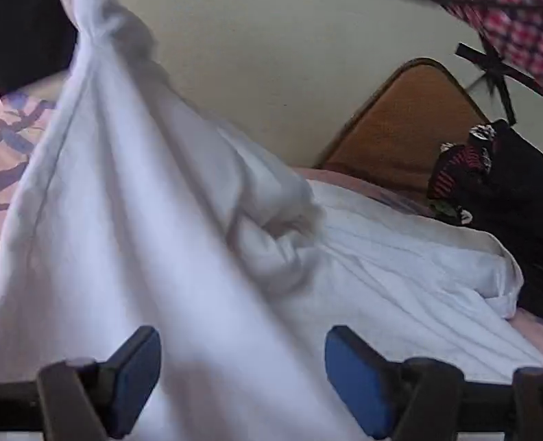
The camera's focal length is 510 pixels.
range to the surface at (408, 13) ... 621 mm.
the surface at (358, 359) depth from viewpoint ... 117 mm.
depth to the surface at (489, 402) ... 88 mm.
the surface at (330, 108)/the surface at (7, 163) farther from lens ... The surface at (330, 108).
